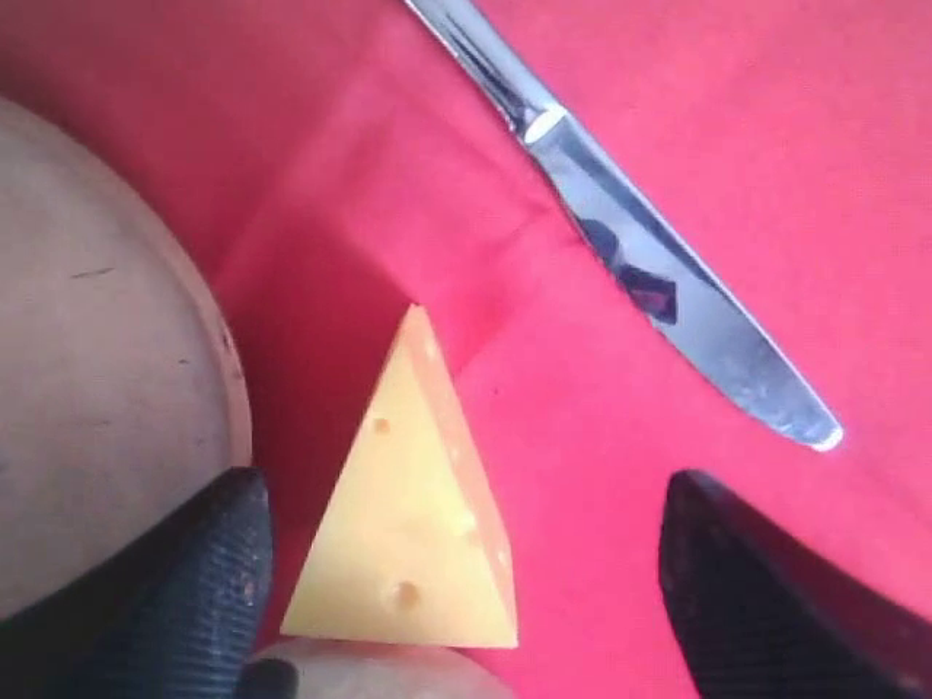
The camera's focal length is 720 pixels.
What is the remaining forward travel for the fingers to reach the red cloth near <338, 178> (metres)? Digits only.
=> 0.05
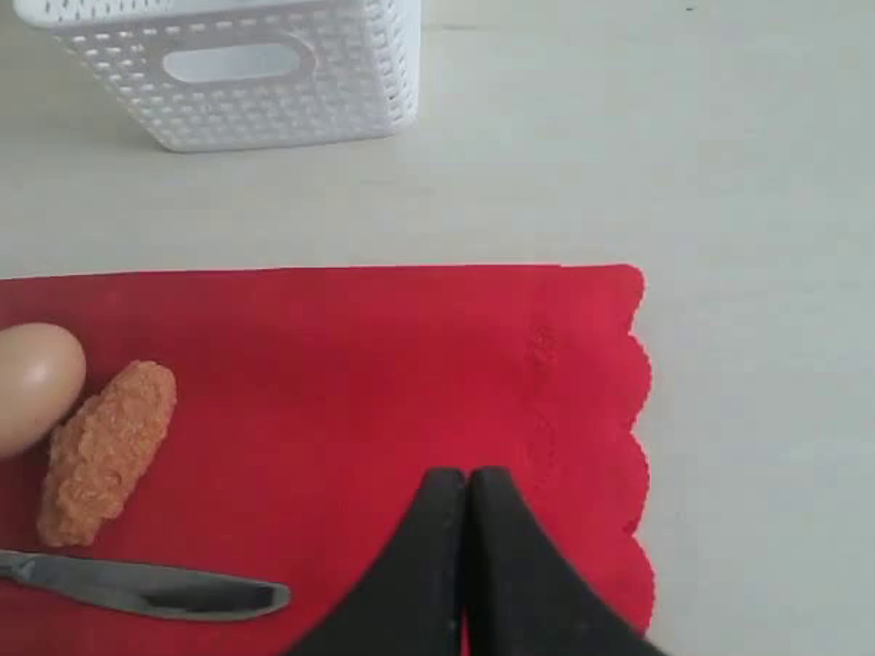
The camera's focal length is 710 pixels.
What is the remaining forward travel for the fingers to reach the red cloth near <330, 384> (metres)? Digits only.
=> 0.15
